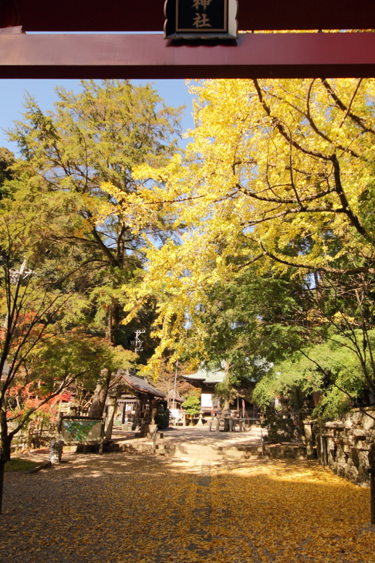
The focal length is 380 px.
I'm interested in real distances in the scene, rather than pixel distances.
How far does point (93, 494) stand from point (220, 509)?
97.1 inches

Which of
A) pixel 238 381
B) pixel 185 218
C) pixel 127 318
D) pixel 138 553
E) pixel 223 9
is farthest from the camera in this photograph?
pixel 238 381

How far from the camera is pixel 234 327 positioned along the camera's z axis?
11.3 metres

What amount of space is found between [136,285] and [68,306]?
2.47 m

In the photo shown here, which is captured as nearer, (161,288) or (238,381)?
(161,288)

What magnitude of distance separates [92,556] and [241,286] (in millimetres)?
7188

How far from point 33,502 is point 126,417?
1963 cm

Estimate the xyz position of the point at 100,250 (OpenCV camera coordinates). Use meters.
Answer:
(-3.33, -1.18, 14.76)

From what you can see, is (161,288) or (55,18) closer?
(55,18)

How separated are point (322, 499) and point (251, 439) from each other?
10.4m

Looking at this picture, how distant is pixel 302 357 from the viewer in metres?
9.67

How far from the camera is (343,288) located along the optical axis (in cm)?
757

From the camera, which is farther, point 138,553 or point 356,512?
point 356,512

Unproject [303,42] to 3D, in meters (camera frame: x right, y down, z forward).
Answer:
(0.87, -1.80, 2.90)

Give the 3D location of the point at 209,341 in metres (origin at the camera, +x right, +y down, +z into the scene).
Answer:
(0.69, 1.88, 11.78)

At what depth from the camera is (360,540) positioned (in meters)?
4.51

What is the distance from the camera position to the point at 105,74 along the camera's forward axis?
305 centimetres

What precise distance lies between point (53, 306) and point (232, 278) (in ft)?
15.6

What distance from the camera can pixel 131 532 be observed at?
4.96 metres

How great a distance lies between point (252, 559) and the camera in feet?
13.3

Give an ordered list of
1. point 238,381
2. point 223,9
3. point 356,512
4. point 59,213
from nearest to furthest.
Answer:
point 223,9 < point 356,512 < point 59,213 < point 238,381

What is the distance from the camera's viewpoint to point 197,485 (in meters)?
8.22

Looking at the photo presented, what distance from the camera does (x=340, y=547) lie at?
14.2 ft
